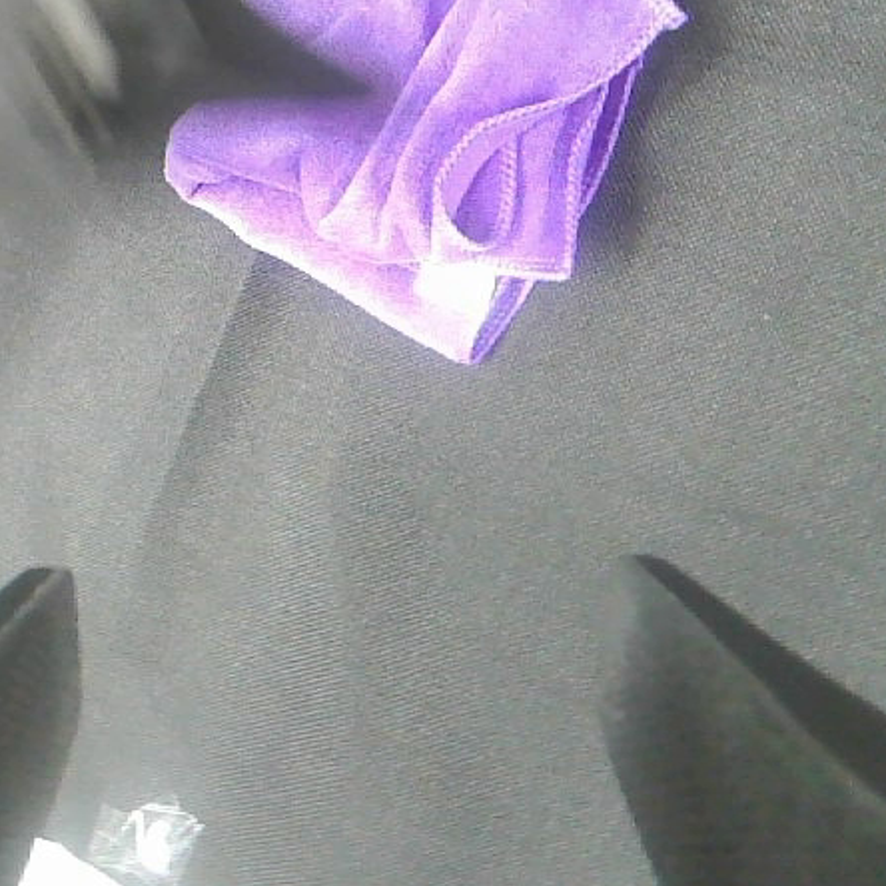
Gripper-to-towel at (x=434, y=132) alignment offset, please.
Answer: 0.035 metres to the right, 0.033 metres up
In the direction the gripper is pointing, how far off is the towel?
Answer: ~0.207 metres
